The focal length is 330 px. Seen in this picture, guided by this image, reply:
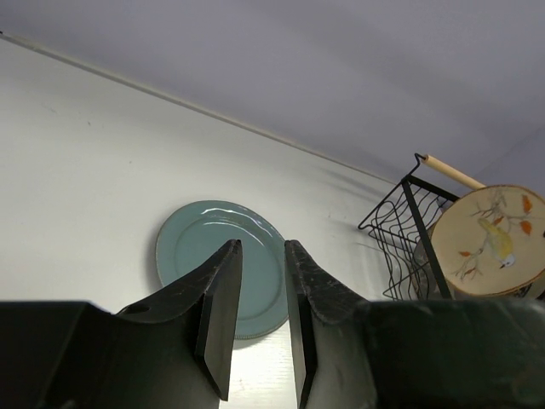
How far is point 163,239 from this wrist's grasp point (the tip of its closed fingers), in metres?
0.313

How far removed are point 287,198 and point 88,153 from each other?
0.345 meters

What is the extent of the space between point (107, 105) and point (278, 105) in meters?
0.337

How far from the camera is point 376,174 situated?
36.02 inches

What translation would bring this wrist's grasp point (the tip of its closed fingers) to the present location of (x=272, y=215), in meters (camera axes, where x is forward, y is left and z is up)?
(0.446, -0.002, 0.006)

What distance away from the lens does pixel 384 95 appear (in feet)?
2.410

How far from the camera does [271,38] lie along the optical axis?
61.8cm

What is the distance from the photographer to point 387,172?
92.2cm

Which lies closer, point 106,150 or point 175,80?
point 106,150

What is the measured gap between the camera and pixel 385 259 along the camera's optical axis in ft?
2.258

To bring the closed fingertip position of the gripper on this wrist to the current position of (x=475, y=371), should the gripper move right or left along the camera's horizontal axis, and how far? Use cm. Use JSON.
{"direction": "right", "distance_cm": 2.4}

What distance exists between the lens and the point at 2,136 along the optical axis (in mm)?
424

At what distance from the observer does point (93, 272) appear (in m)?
0.379

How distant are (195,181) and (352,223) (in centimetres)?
34.5

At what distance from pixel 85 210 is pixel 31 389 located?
17.61 inches

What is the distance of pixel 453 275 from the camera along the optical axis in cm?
56.5

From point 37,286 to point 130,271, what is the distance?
9.3 centimetres

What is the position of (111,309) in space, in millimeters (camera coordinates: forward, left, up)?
(364, 180, -110)

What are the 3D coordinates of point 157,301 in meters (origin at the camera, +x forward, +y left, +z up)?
(0.080, 0.028, -0.022)

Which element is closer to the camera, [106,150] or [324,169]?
[106,150]

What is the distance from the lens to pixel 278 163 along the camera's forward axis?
707mm

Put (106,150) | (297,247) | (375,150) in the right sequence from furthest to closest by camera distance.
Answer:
(375,150) > (106,150) > (297,247)

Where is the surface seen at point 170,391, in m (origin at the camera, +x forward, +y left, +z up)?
(0.062, 0.019, -0.034)

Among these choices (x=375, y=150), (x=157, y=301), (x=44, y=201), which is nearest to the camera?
(x=157, y=301)

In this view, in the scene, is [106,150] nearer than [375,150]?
Yes

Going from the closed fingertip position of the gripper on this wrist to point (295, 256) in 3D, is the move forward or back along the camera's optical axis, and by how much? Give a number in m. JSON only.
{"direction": "back", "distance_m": 0.031}

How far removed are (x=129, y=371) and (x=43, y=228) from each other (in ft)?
1.361
